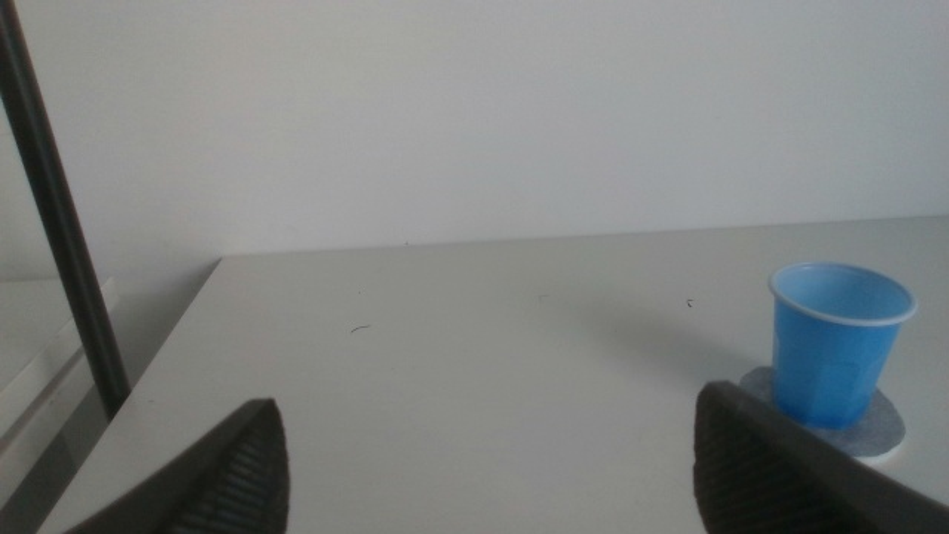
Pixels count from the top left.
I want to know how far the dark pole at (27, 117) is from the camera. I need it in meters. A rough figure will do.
approximately 0.37 m
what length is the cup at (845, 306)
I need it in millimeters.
approximately 92 mm
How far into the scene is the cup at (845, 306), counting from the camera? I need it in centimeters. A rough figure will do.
approximately 39 cm
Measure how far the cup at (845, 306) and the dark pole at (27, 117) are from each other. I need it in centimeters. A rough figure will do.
approximately 47 cm
